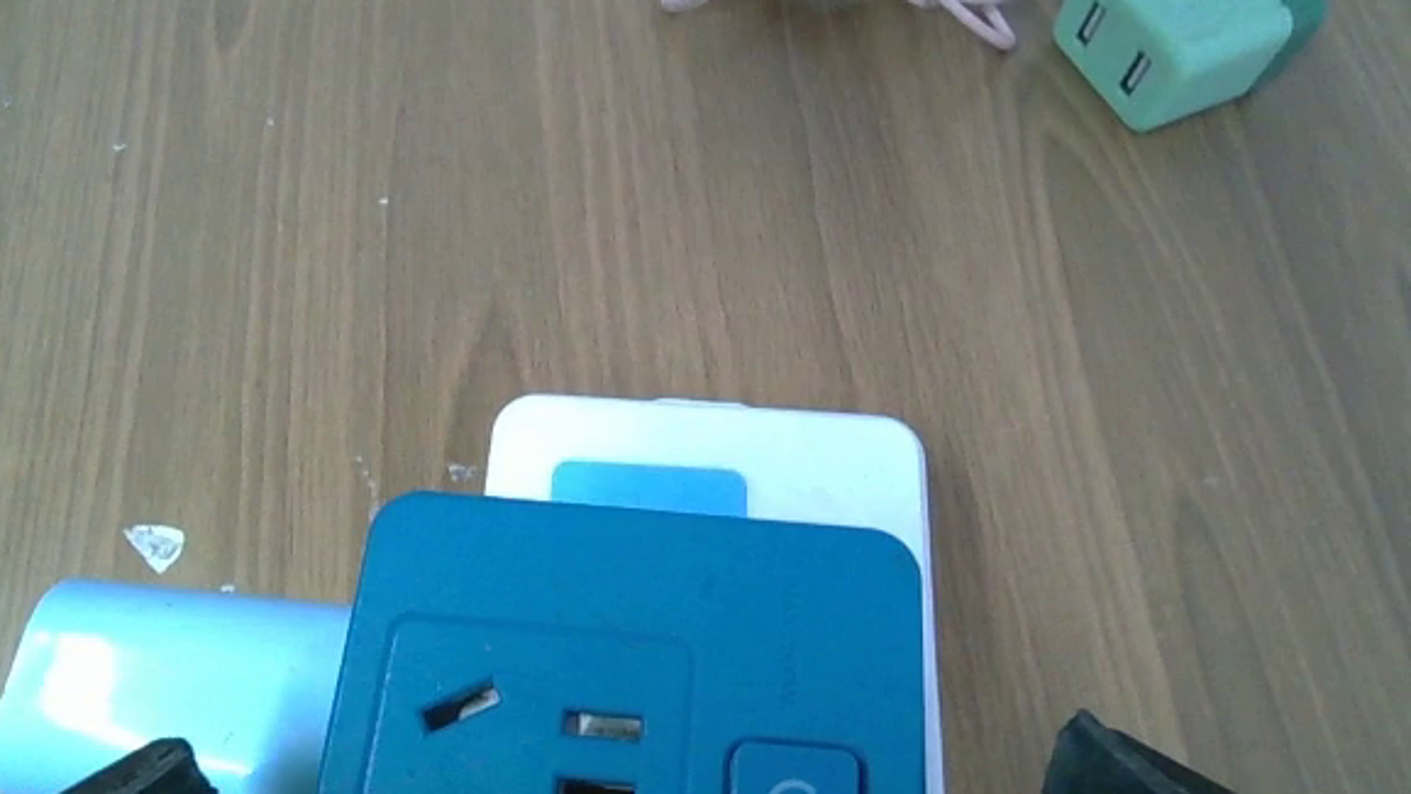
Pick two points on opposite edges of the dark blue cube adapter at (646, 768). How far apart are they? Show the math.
True size: about 5.8 cm
Edges: (323, 768), (921, 768)
Apparent size = 921 - 323 = 598 px
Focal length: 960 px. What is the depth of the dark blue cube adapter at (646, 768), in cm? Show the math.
Distance from the camera = focal length * true size / apparent size = 960 * 5.8 / 598 = 9.3 cm
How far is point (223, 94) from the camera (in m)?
0.237
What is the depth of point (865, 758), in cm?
9.2
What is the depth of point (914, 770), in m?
0.092
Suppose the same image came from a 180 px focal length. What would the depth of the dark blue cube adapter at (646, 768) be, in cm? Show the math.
Distance from the camera = focal length * true size / apparent size = 180 * 5.8 / 598 = 1.7 cm
